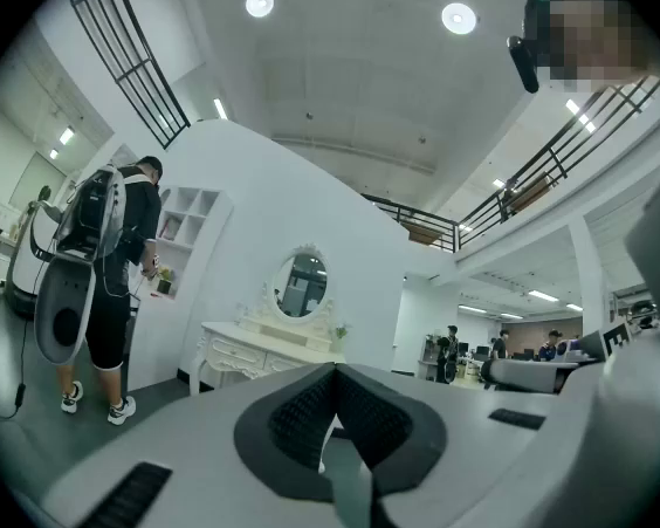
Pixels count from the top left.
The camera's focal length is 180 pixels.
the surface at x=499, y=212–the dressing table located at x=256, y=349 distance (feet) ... 15
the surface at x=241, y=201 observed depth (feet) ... 6
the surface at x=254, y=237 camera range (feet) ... 6
